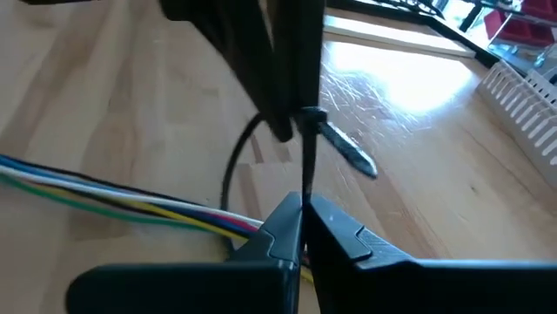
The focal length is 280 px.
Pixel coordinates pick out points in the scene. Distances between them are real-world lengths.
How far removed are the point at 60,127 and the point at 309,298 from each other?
18.0 cm

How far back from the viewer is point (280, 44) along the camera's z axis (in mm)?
87

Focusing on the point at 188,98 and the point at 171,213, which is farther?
the point at 188,98

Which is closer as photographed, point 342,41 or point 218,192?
point 218,192

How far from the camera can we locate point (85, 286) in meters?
0.036

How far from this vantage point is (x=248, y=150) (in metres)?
0.202

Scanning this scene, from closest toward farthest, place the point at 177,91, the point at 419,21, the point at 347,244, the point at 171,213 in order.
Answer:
the point at 347,244
the point at 171,213
the point at 177,91
the point at 419,21

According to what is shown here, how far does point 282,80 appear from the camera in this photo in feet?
0.288

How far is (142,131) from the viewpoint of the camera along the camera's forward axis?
0.191 m

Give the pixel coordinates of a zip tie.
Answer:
(306, 166)

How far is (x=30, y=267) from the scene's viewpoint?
0.119m

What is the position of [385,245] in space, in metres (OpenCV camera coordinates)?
(0.025, 0.020, 0.066)

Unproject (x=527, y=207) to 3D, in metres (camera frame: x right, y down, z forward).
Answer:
(0.206, 0.040, 0.233)

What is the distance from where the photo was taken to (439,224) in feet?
0.639

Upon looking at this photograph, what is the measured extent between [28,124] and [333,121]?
219mm

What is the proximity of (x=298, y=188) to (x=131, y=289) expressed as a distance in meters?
0.154

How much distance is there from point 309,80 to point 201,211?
98mm

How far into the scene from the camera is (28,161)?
0.155 m
